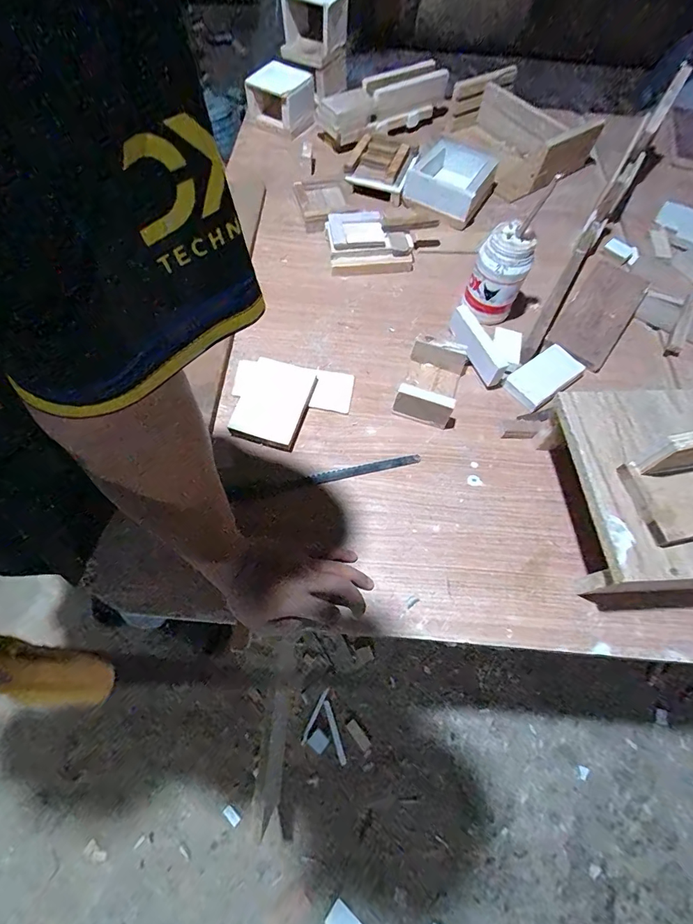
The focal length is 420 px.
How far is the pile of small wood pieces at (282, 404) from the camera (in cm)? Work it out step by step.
Edges: (233, 390), (348, 412)
Real span ≈ 16.8 cm
Span in the image = √((348 - 233)² + (412 - 390)²) = 117 px
Depth = focal length · real span / span in the image = 420 · 16.8 / 117 = 60.3 cm
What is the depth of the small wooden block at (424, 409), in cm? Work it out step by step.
Edges: (395, 397), (452, 415)
Real span ≈ 8.3 cm
Span in the image = √((452 - 395)² + (415 - 397)²) = 60 px
Depth = focal length · real span / span in the image = 420 · 8.3 / 60 = 58.1 cm
